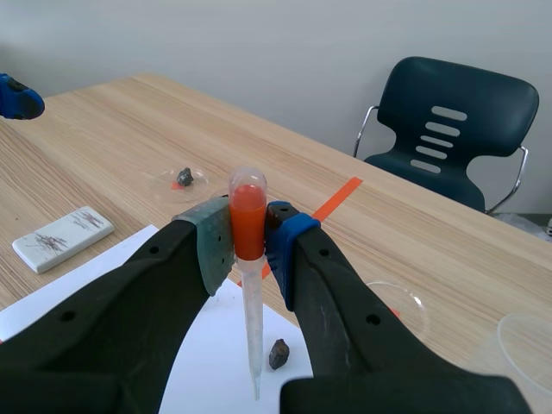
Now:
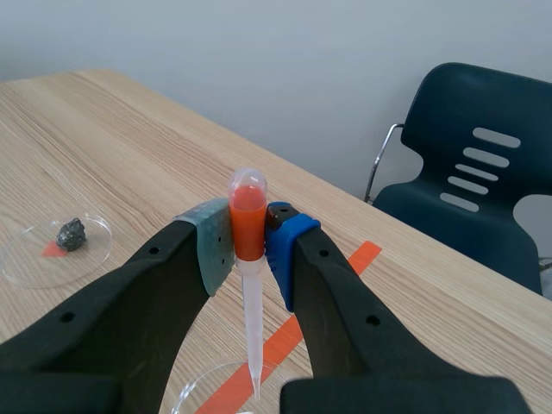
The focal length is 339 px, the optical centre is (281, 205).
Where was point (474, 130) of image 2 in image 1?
[432, 108]
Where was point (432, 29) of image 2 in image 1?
[397, 31]
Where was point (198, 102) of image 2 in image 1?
[214, 95]
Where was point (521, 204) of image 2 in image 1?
[472, 164]
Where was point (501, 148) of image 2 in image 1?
[453, 121]
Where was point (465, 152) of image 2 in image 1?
[427, 125]
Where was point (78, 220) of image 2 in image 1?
[188, 168]
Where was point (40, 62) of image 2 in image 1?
[86, 68]
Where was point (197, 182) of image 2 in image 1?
[244, 148]
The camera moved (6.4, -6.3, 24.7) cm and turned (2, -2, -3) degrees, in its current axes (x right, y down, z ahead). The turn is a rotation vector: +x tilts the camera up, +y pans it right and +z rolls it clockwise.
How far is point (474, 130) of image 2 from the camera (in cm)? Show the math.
Same point in image 1: (432, 108)
Lens distortion: small
Corrected for the turn = (432, 108) rotated by (-2, 2, 3) degrees = (450, 128)
Parallax in x = 450 - 474 = -24 px
Pixels from centre = 450 - 281 = 169 px
Depth = (focal length * move right - pixels from centre * move ahead) / parallax = (339 * 6.4 - 169 * 24.7) / (-24) = (2169.6 - 4174.3) / (-24) = -2004.7 / (-24) = 83.5 cm
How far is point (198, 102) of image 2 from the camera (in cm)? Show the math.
Same point in image 1: (214, 95)
Lens distortion: small
Corrected for the turn = (214, 95) rotated by (-2, 2, 3) degrees = (232, 106)
Parallax in x = 232 - 198 = 34 px
Pixels from centre = 232 - 281 = -49 px
Depth = (focal length * move right - pixels from centre * move ahead) / parallax = (339 * 6.4 - (-49) * 24.7) / 34 = (2169.6 - (-1210.3)) / 34 = 3379.9 / 34 = 99.4 cm
